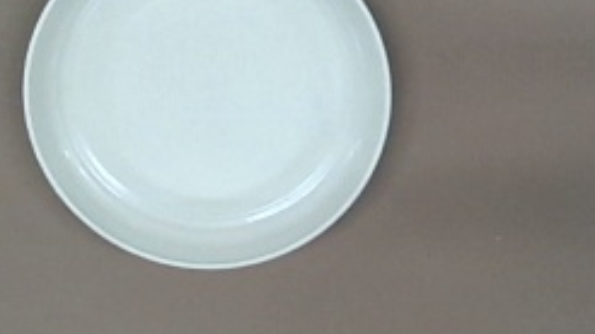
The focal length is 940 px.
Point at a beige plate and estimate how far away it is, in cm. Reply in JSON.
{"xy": [206, 90], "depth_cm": 52.4}
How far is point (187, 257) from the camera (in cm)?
54.1
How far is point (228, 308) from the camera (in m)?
0.567
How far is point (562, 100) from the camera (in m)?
0.535
